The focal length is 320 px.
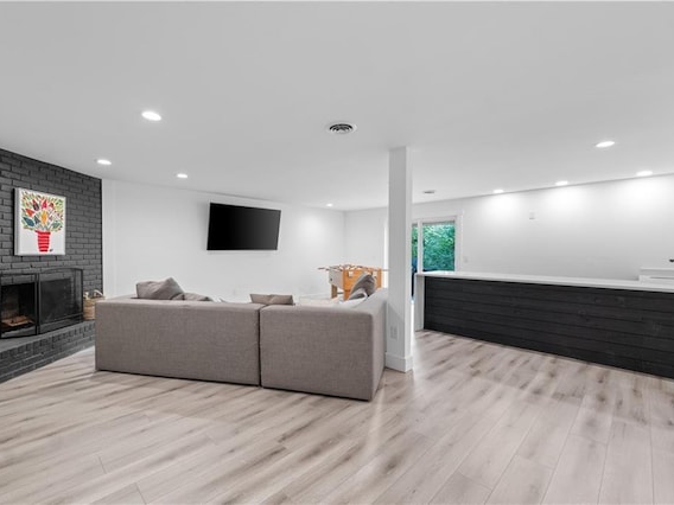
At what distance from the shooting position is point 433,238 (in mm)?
7046

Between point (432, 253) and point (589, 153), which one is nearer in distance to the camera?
point (589, 153)

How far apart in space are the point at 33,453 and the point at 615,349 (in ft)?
16.2

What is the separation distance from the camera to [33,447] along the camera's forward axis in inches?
76.8

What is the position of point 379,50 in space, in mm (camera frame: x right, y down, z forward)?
(217, -1049, 1666)

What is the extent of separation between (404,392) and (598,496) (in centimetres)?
136

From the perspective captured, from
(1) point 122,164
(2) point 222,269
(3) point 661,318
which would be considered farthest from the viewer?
(2) point 222,269

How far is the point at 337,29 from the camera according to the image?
4.93 feet

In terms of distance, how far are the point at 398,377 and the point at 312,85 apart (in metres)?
2.62

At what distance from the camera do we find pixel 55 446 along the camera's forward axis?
1967 millimetres

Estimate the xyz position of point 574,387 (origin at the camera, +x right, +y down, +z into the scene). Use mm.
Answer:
(2111, 1195, 2895)

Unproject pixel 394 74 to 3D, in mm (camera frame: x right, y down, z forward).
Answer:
(339, -1057, 1902)

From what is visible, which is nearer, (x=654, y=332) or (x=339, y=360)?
(x=339, y=360)

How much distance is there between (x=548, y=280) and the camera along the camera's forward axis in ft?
12.6

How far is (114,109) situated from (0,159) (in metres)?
1.99

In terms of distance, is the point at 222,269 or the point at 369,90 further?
the point at 222,269

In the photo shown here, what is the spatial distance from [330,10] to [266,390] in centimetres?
275

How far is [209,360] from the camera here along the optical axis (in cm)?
295

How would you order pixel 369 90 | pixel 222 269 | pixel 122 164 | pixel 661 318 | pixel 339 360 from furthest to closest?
pixel 222 269
pixel 122 164
pixel 661 318
pixel 339 360
pixel 369 90

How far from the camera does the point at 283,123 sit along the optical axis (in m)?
2.65

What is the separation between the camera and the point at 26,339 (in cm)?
324

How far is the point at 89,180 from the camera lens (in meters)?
4.43

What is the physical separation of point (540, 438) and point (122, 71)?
135 inches
